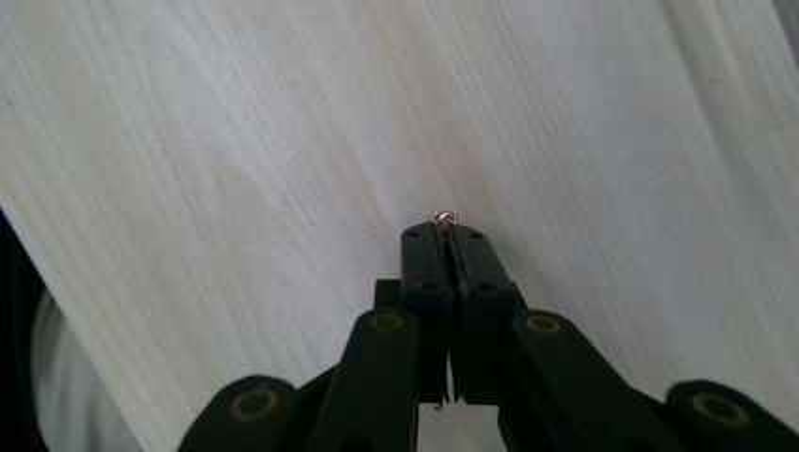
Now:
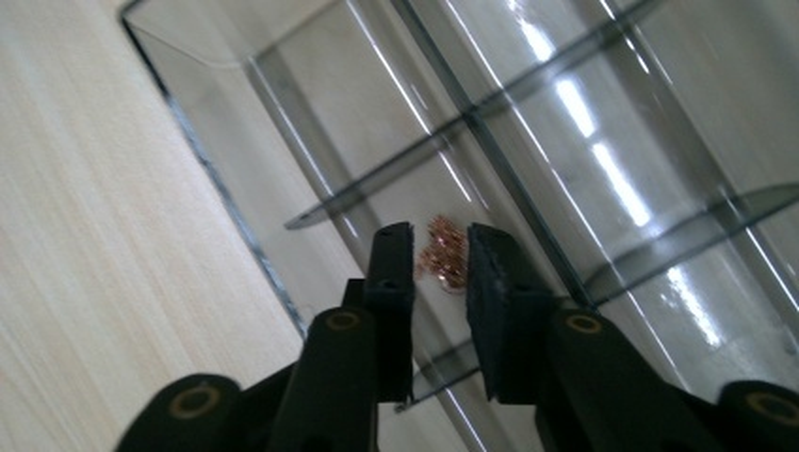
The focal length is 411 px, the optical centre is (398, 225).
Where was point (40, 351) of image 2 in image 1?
out of view
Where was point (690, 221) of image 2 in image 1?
out of view
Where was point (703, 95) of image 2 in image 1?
out of view
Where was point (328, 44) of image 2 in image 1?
out of view
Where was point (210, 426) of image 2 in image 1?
on the gripper
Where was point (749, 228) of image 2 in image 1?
out of view
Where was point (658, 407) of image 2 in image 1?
on the gripper
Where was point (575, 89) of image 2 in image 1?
out of view
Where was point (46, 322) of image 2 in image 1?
out of view
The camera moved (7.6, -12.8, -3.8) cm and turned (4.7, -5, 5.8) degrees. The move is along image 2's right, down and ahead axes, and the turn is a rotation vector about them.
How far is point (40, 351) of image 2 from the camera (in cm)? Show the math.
Same point in image 1: out of view, so can't triangulate
Estimated depth ≈ 15.9 cm
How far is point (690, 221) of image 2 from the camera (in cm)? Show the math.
Same point in image 1: out of view, so can't triangulate
Estimated depth ≈ 12.1 cm
